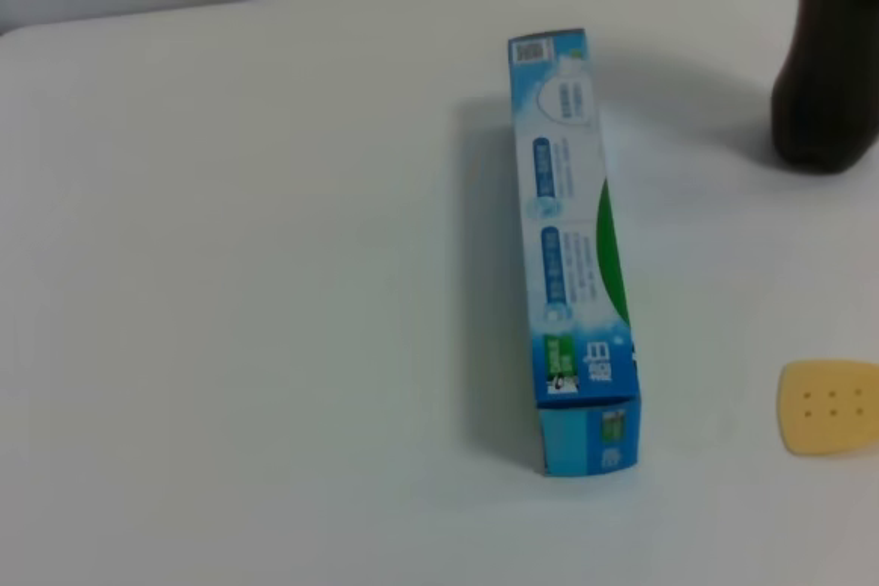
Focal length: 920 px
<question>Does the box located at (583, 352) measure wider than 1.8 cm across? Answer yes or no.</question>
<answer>Yes.</answer>
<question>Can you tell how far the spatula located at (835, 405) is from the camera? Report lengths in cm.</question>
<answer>Somewhere near 42.8 cm.</answer>
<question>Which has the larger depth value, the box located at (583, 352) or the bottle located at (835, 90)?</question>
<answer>the bottle</answer>
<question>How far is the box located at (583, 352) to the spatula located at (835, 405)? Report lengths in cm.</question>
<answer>Somewhere around 13.3 cm.</answer>
